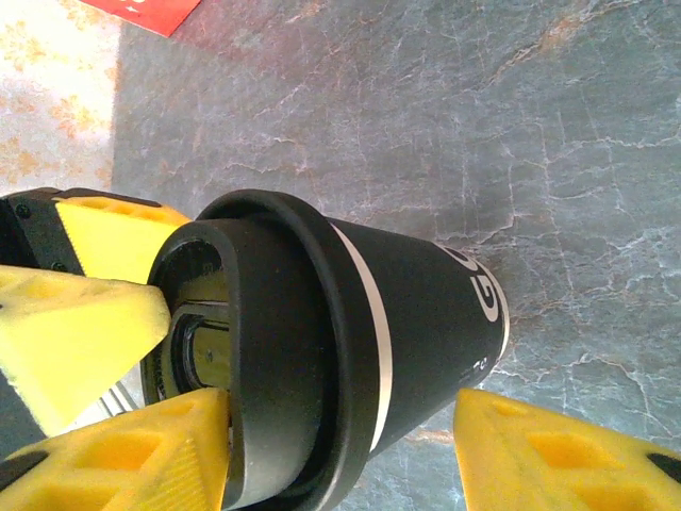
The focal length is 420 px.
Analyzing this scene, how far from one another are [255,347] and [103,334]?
53mm

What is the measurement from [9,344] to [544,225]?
17.1cm

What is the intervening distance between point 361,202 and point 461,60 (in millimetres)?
85

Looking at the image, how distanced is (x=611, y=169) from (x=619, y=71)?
0.034 metres

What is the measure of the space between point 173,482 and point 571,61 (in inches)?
7.10

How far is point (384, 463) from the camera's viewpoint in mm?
214

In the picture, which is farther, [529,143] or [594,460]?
[529,143]

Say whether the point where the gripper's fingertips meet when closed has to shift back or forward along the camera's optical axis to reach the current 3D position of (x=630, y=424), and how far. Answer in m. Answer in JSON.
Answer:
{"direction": "forward", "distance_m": 0.047}

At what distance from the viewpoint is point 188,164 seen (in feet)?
1.254

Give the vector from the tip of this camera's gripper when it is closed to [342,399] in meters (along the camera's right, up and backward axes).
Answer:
(-0.001, 0.006, 0.011)

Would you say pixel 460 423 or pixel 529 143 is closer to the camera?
pixel 460 423

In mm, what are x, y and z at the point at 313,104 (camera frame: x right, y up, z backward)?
(-20, 92, -260)

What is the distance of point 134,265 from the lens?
0.556ft

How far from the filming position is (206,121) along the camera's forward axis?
360 mm

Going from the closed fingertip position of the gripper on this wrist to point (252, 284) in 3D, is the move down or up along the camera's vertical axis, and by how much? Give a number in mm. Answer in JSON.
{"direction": "up", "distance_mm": 29}

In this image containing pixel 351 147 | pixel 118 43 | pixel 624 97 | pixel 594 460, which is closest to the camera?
pixel 594 460

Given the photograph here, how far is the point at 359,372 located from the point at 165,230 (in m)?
0.114

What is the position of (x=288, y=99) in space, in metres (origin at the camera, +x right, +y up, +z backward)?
(-0.038, 0.102, -0.278)

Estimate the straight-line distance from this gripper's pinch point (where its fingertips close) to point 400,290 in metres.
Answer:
0.031

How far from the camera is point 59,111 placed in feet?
1.841

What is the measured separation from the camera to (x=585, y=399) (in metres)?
0.150

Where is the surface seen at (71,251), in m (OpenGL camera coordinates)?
(-0.111, 0.000, -0.168)

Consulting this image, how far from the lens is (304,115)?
0.266 m

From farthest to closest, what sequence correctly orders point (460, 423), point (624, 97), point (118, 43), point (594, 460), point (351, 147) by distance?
point (118, 43), point (351, 147), point (624, 97), point (460, 423), point (594, 460)

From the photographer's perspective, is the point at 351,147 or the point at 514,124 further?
the point at 351,147

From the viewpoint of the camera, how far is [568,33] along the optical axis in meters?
0.156

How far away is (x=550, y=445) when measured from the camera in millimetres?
71
